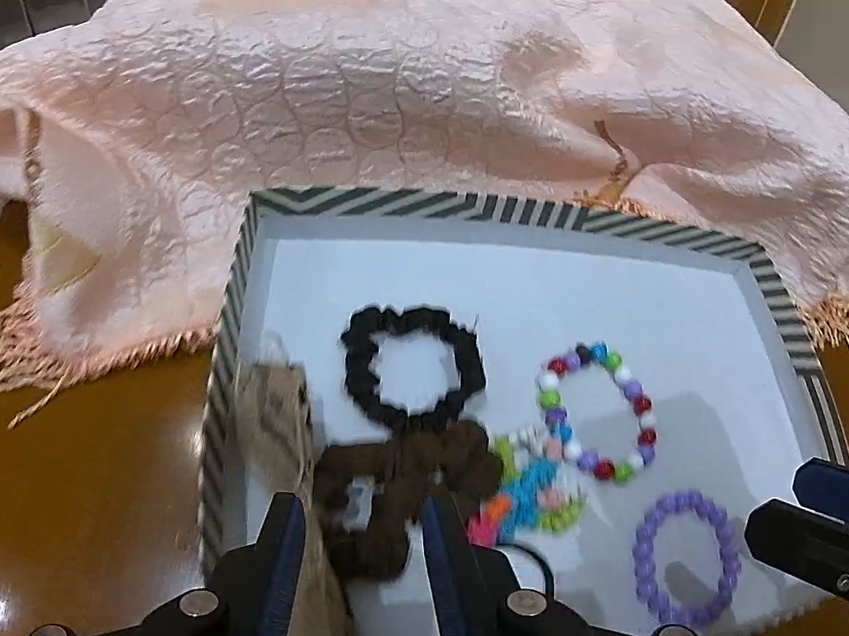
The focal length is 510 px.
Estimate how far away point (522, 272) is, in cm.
26.6
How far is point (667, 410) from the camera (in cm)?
23.1
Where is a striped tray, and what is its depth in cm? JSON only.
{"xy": [697, 310], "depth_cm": 26.6}
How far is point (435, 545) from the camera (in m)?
0.106
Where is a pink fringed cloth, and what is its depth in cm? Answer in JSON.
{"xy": [408, 31], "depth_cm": 21.2}
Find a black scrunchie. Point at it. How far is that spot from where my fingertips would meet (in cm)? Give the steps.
Where the fingertips would meet: at (365, 509), depth ≈ 13.1 cm
Black scrunchie: at (372, 321), depth ≈ 23.0 cm
Forward = object depth − fingertip depth = 23.0 − 13.1 = 9.9 cm
Right of the fingertips ≈ 0.3 cm
Down from the fingertips ≈ -6.0 cm
Total distance = √(forward² + right² + down²) = √(9.9² + 0.3² + (-6.0)²) = 11.6 cm
